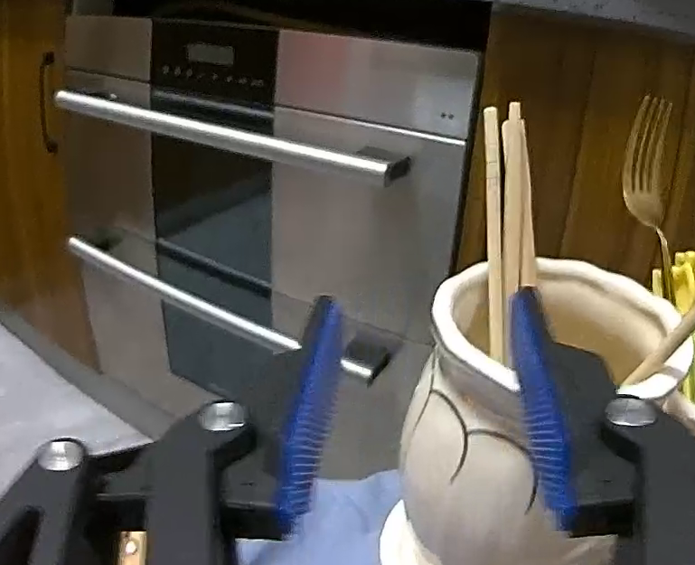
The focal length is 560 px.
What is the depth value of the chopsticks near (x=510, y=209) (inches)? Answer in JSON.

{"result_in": 7.4}

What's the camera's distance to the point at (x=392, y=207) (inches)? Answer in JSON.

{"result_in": 19.9}

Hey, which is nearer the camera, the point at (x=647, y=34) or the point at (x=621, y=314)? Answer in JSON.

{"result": "point at (x=621, y=314)"}

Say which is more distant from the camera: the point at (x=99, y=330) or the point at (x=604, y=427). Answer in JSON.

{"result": "point at (x=99, y=330)"}

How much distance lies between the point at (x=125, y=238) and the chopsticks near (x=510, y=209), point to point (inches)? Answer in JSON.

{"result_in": 25.7}

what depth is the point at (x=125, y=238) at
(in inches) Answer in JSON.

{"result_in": 28.7}

